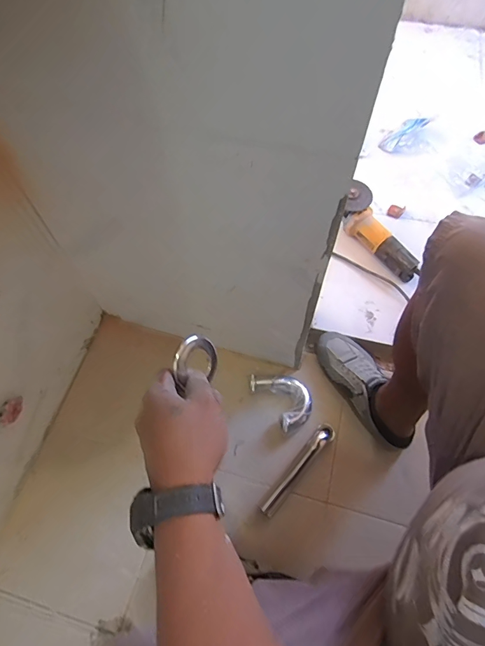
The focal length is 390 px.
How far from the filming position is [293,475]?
77.9 cm

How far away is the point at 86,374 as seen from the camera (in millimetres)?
855

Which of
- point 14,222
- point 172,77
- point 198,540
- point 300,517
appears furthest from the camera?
point 300,517

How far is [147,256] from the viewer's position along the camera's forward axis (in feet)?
2.155

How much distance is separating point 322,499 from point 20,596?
571mm

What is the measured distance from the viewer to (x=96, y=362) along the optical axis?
86.4 cm

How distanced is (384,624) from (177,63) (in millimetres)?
527

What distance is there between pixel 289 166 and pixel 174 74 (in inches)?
5.49

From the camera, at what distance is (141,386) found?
0.821m

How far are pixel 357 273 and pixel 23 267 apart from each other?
2.341 feet

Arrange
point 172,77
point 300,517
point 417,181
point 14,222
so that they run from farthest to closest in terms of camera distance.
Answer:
point 417,181
point 300,517
point 14,222
point 172,77

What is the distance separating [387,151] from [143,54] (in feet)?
3.216

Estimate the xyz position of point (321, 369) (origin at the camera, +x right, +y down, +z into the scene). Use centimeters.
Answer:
(17.6, 10.3, 87.0)

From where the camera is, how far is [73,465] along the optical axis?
77.0 cm

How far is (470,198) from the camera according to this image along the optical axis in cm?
105.6

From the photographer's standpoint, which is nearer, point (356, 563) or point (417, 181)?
point (356, 563)

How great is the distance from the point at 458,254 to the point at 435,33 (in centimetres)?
151.6

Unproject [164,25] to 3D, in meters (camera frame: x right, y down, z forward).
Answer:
(-0.065, -0.249, 0.326)

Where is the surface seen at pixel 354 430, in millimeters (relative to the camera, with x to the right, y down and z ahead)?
(234, 225, 813)

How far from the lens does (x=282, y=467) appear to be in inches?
30.91

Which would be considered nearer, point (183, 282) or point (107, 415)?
point (183, 282)

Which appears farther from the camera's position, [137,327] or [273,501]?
[137,327]

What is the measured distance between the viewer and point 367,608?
34.7 centimetres
